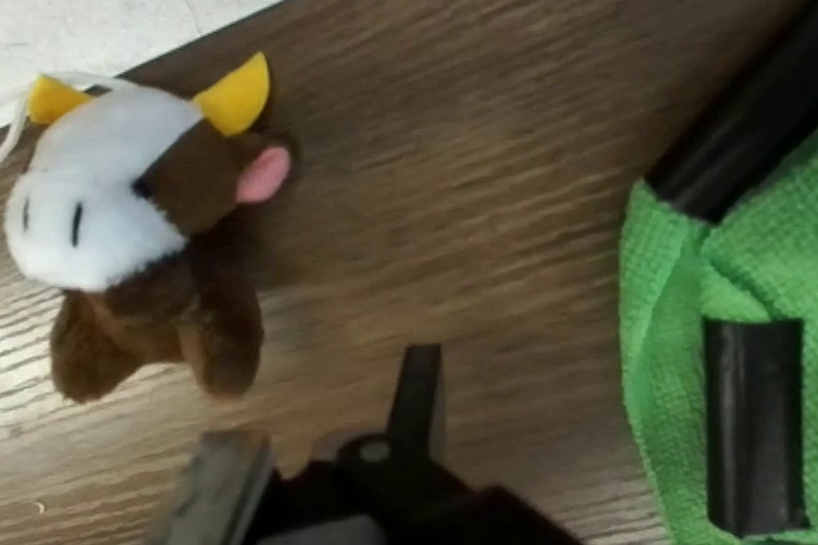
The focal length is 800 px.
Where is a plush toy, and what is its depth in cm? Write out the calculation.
Pixel: (151, 159)
Edges: (108, 79), (138, 369)
Size in the image = √((138 − 108)² + (369 − 79)²) = 292 px
True size ≈ 6.0 cm
Distance = focal length × true size ÷ size in the image = 800 × 6.0 ÷ 292 = 16.4 cm
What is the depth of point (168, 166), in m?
0.15
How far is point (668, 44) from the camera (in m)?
0.15
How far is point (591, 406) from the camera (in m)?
0.19
